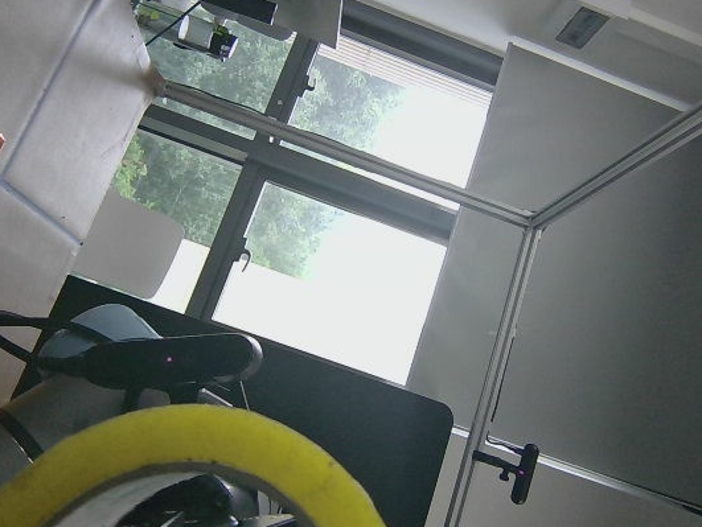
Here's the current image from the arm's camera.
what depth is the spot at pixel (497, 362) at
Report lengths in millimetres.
1348 mm
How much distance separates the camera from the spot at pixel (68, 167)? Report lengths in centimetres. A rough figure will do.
111 cm
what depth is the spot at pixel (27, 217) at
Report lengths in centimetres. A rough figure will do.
103 cm
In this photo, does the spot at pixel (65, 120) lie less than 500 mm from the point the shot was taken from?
Nope
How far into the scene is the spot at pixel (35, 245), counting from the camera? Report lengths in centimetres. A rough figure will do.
109 cm
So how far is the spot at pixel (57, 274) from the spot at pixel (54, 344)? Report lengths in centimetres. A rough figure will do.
91 cm
